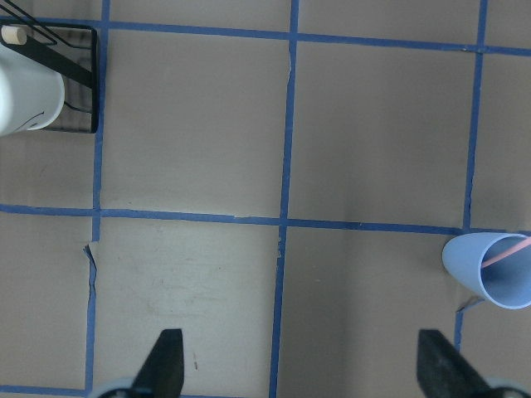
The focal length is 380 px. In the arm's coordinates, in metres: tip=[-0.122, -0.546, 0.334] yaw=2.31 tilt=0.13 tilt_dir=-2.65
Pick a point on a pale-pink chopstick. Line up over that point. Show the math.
Pale-pink chopstick: at (491, 261)
Where the gripper would land: (271, 247)
Error right in the picture ≈ 0.273 m
Error up in the picture ≈ -0.020 m
Picture right, in the arm's axes = (cos(yaw), sin(yaw)) = (cos(2.31), sin(2.31)) = (-0.674, 0.739)
Picture up, in the arm's axes = (-sin(yaw), cos(yaw)) = (-0.739, -0.674)
Move = error right · picture right + error up · picture up = 0.273 · (-0.674, 0.739) + (-0.020) · (-0.739, -0.674) = (-0.169, 0.215) m
New position = tip + move = (-0.122, -0.546) + (-0.169, 0.215) = (-0.291, -0.331) m
Distance to move = √((-0.169)² + 0.215²) = 0.273 m
Lined up before moving (within 0.02 m)? 0.273 ≥ 0.02, so no
